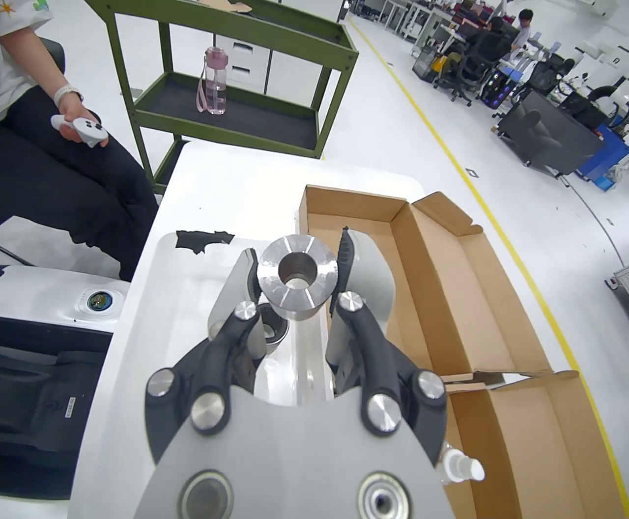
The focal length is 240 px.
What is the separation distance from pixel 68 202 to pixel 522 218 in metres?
2.650

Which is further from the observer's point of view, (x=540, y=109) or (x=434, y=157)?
(x=540, y=109)

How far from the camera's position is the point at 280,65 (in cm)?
144.0

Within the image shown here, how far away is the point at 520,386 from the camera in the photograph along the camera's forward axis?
308mm

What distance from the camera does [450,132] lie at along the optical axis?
2.390 meters

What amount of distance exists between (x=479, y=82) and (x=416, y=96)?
4.204ft

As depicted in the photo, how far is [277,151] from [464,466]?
86.5cm

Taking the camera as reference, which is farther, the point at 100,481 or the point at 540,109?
the point at 540,109

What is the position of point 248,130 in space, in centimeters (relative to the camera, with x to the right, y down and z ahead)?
(-22.5, -44.0, 87.1)

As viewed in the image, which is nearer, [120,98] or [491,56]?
[120,98]

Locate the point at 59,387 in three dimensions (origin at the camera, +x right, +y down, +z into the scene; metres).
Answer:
(-0.543, 0.304, 0.460)

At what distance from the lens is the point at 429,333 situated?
37.1cm

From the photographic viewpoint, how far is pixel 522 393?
31.9 centimetres

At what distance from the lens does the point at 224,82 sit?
0.824 meters

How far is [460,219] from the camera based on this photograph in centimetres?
50.9

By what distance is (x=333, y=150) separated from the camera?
1651 millimetres

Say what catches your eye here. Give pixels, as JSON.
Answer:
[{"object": "round bore", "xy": [298, 288]}]

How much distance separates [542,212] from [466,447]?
2.631 m
